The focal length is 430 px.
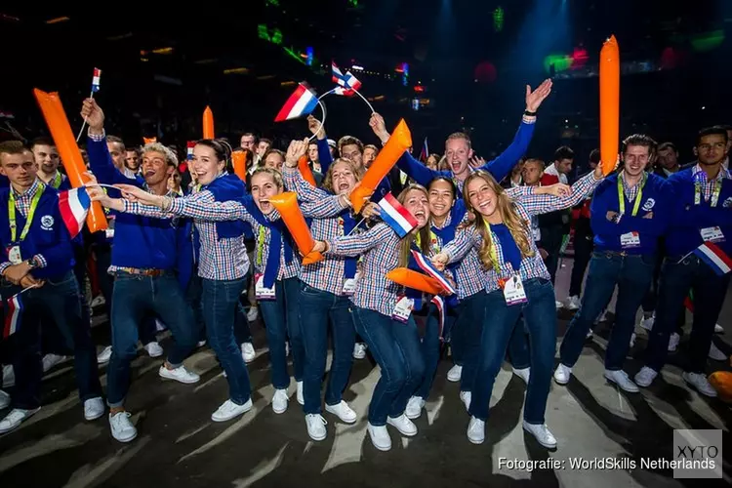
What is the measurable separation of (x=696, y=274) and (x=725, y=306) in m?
3.21

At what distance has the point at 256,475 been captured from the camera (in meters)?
2.90

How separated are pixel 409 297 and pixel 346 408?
126cm

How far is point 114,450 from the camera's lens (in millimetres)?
3135

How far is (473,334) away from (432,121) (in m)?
29.8

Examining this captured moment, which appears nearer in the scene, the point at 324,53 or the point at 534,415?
the point at 534,415

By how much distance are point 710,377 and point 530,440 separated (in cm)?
206

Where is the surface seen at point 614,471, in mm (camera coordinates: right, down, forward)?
(1694, 1554, 2951)

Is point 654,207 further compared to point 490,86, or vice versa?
point 490,86

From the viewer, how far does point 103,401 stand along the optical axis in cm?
367

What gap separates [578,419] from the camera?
3.56 meters

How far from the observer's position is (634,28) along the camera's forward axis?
833 inches

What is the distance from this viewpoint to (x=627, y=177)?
3.76m

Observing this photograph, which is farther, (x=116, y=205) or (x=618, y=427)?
(x=618, y=427)

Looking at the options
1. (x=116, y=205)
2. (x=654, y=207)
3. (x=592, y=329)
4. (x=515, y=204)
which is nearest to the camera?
(x=116, y=205)

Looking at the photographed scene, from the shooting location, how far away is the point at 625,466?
9.86 ft

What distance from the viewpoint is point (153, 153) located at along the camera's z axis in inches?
127

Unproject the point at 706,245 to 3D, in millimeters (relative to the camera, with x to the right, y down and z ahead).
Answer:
(2947, 13, 3750)

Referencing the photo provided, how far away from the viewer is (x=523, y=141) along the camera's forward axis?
395 cm

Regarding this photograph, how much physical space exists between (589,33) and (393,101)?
12.8 meters

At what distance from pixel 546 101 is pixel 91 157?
27.6 m

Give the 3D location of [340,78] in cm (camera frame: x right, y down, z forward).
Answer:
(-22, -140, 366)

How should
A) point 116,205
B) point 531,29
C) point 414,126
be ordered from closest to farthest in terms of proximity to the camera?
point 116,205
point 531,29
point 414,126
